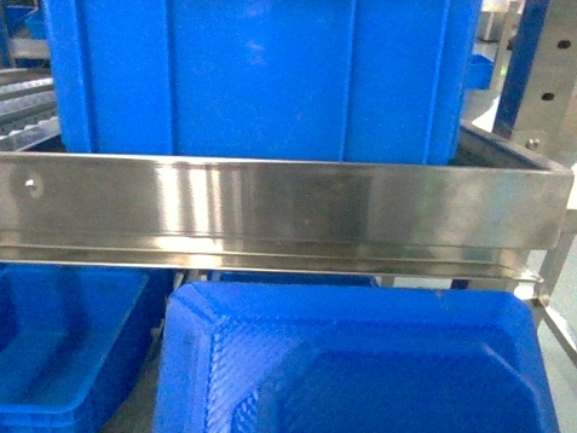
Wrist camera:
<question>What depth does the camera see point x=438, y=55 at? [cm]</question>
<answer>36.6 cm.</answer>
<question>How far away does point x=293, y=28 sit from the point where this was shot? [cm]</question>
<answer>35.9 cm.</answer>
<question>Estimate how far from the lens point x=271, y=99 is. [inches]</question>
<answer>15.0 in.</answer>
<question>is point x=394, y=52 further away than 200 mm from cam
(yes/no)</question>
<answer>Yes.</answer>
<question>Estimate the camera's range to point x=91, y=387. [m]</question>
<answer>0.708 m.</answer>
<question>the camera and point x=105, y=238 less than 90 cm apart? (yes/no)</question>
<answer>Yes.</answer>
